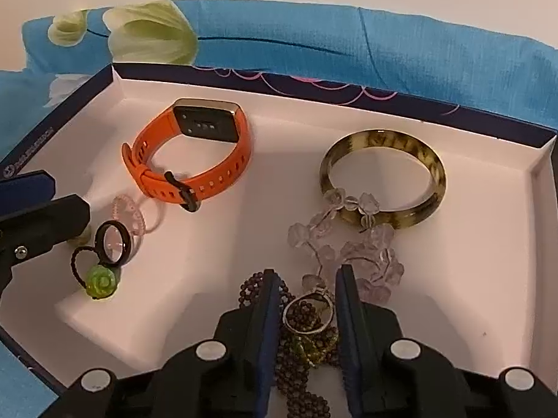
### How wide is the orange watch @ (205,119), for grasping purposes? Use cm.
Around 6.6 centimetres, I'd say.

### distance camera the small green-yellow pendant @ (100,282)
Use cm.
It's 14.4 centimetres away.

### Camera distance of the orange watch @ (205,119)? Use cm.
20.1 centimetres, roughly.

